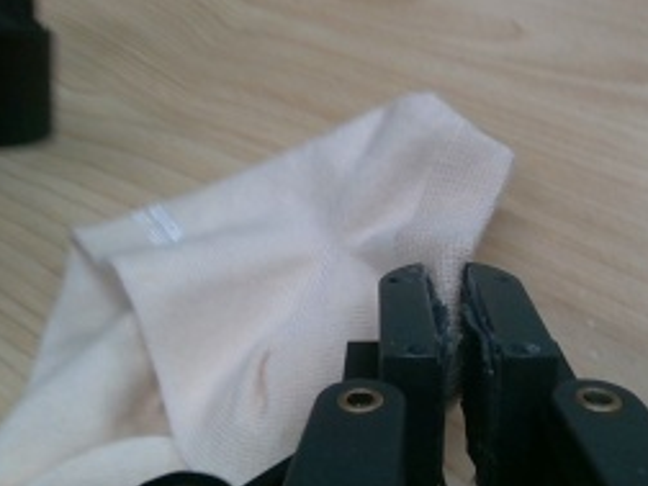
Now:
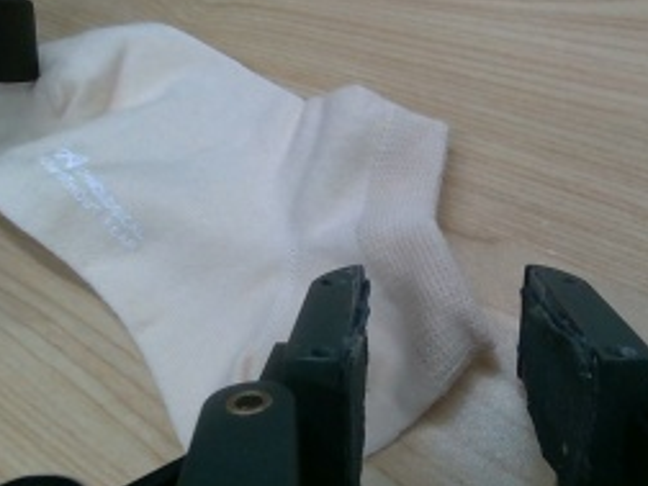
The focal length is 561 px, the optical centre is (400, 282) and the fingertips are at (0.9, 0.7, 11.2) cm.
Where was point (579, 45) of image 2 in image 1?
[611, 122]
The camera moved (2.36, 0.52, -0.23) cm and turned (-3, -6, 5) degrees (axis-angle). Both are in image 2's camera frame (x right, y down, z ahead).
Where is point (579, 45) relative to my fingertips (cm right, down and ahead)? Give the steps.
Match in image 1: (611, 122)
Lens distortion: small
Without the rotation = (611, 122) rotated by (3, 6, -5) degrees = (668, 60)
Shift in x = 668 - 579 = 89 px
Pixels from centre = 668 - 400 = 268 px
Depth = (focal length × move right - pixels from centre × move ahead) / shift = (561 × 2.36 - 268 × (-0.23)) / 89 = (1323.96 - (-61.64)) / 89 = 1385.6 / 89 = 15.6 cm
Right of the camera = (x - centre x) × depth / focal length = (579 - 400) × 15.6 / 561 = 5.0 cm
Down from the camera = (y - centre y) × depth / focal length = (45 - 282) × 15.6 / 561 = -6.6 cm
Offset = (right, down, depth) - fingertips = (5.0, -6.6, 15.6) - (0.9, 0.7, 11.2) = (4.1, -7.3, 4.4) cm
Between the fingers? no
